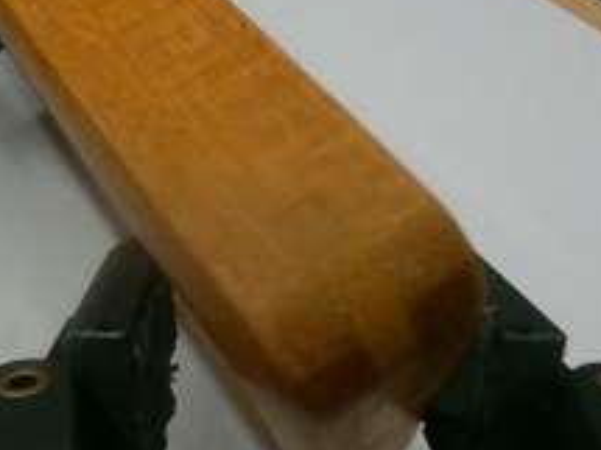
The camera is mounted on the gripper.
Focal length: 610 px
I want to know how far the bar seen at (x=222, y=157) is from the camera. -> 71 mm from the camera.
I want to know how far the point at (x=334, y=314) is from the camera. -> 63 mm from the camera.
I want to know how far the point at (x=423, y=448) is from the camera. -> 164 mm from the camera.
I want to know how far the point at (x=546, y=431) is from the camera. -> 79 mm from the camera.
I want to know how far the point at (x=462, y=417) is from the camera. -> 85 mm from the camera.
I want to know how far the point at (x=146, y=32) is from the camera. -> 81 mm from the camera.
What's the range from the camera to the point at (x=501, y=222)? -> 231 mm, roughly.
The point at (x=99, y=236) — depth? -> It's 185 mm away.
